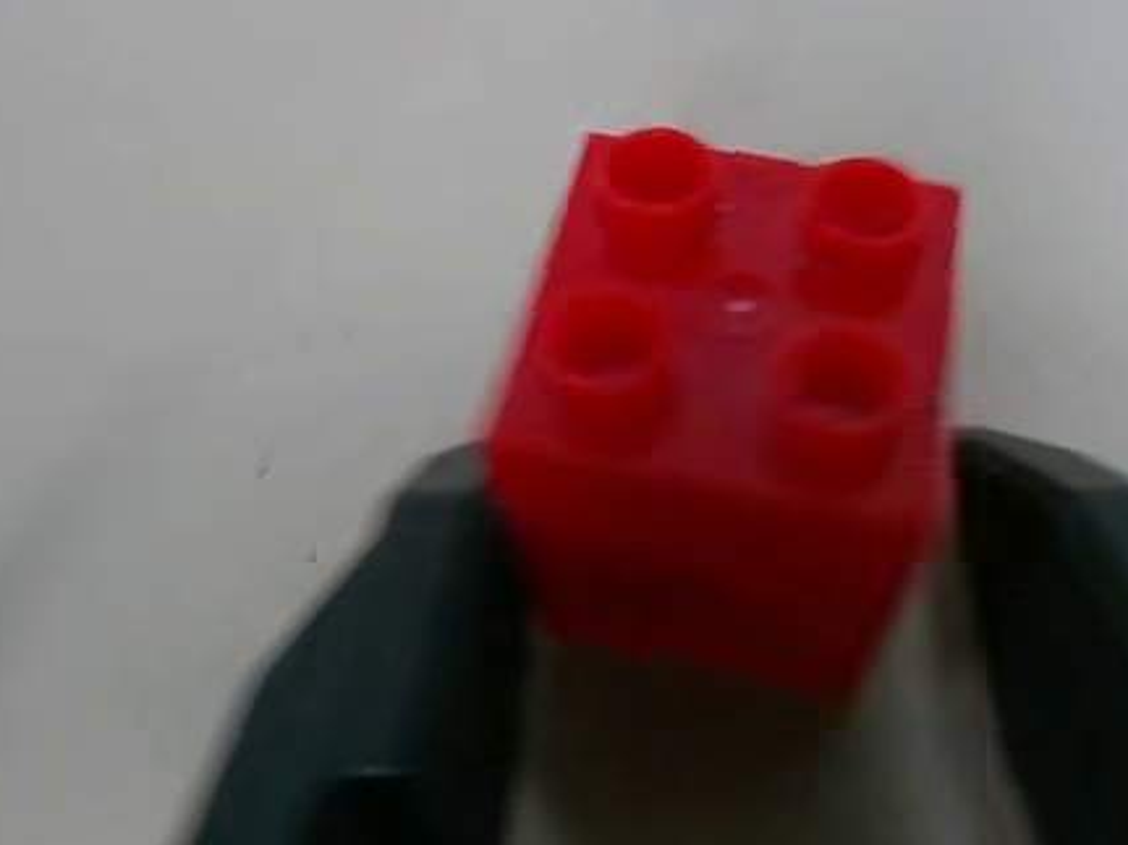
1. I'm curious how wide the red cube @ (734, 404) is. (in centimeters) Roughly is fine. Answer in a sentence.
The red cube @ (734, 404) has a width of 3 cm.
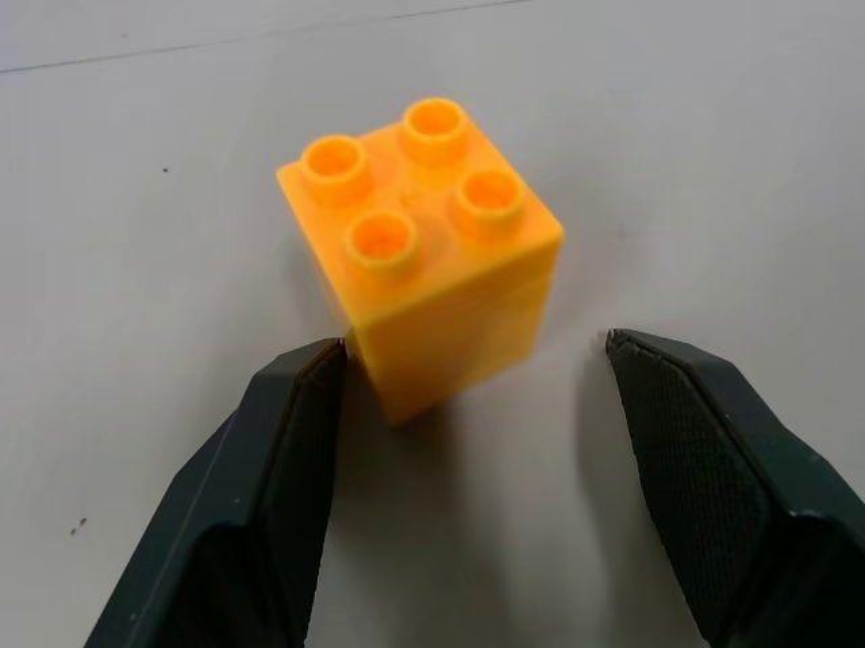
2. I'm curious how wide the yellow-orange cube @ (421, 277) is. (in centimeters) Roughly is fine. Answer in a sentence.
The yellow-orange cube @ (421, 277) has a width of 3 cm.
